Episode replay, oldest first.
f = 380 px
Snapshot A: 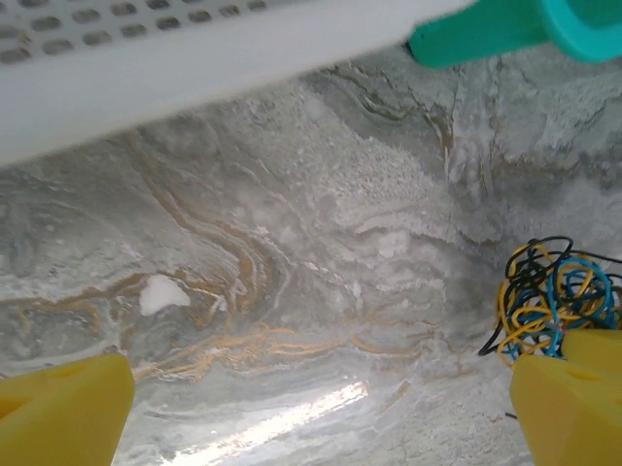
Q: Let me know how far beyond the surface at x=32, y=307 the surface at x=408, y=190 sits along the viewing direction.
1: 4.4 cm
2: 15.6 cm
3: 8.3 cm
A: 3
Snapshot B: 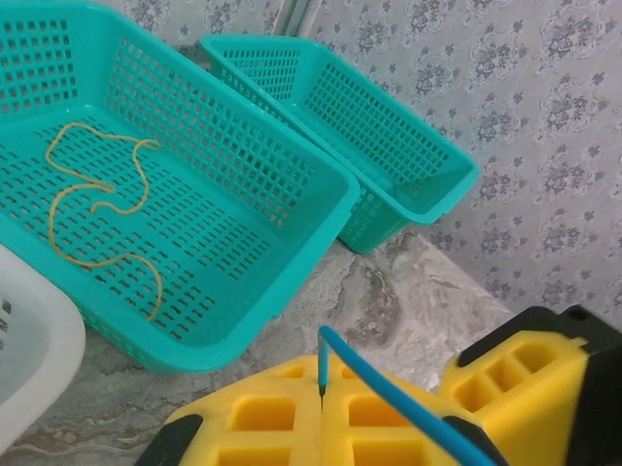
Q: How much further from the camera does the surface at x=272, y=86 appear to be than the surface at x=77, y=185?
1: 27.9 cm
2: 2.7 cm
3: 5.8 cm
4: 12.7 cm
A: 1
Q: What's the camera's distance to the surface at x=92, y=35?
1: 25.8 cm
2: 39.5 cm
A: 2
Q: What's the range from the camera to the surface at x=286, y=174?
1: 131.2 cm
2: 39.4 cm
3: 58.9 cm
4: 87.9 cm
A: 2
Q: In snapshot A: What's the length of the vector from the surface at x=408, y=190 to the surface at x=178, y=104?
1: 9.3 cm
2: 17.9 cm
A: 2
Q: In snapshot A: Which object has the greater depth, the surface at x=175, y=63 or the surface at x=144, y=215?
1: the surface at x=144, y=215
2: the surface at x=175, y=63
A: 1
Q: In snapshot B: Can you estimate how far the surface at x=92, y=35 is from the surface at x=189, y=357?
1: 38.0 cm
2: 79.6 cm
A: 1
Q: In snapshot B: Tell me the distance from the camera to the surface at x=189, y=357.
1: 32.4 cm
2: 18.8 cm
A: 2
